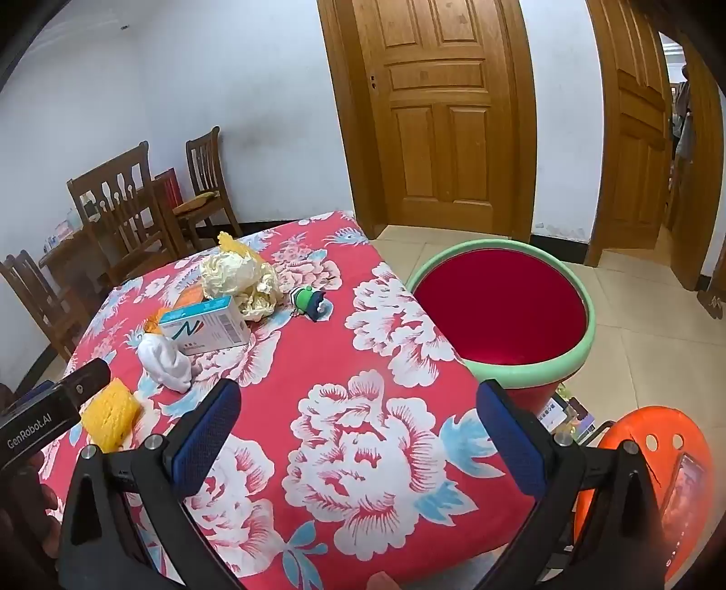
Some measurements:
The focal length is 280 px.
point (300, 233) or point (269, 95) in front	Point (300, 233).
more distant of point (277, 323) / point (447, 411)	Point (277, 323).
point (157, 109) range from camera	152 centimetres.
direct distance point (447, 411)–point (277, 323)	19 centimetres.
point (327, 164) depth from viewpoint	145 centimetres.
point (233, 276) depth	25 centimetres.
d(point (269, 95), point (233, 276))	163 centimetres.
